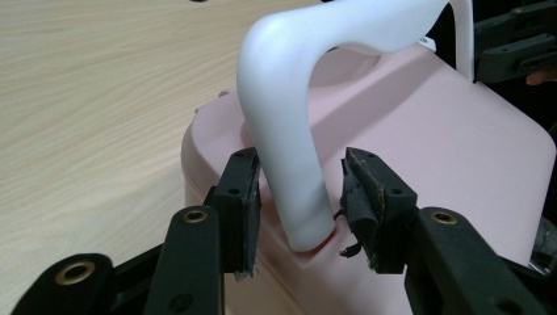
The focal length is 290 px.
> which one closer to camera, the box near <421, 151> or the point at <285, 74>?
The point at <285, 74>
> From the camera's viewpoint, is the point at <42, 137> closer in than the point at <481, 162>?
No
> What's the depth to the point at <432, 160>?
152 mm
